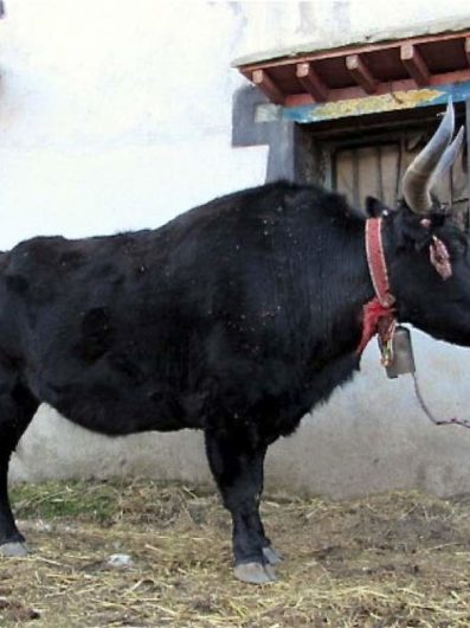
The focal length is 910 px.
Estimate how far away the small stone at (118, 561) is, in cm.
404.7
